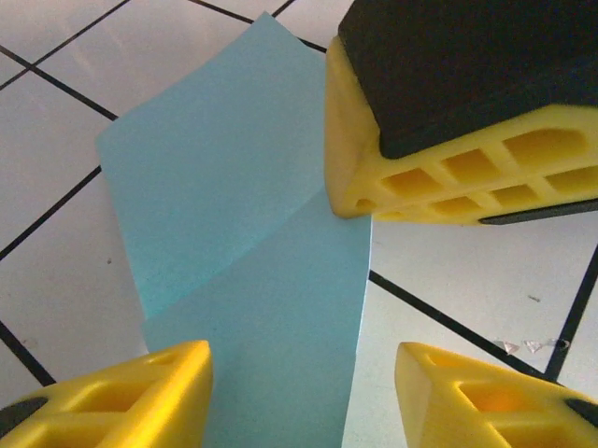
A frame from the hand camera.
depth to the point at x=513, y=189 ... 3.0 in.
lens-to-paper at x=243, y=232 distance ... 6.0 in.
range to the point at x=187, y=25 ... 9.0 in.
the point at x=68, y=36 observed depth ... 9.2 in.
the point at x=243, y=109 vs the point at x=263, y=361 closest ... The point at x=263, y=361.
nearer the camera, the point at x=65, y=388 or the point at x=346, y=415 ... The point at x=65, y=388.
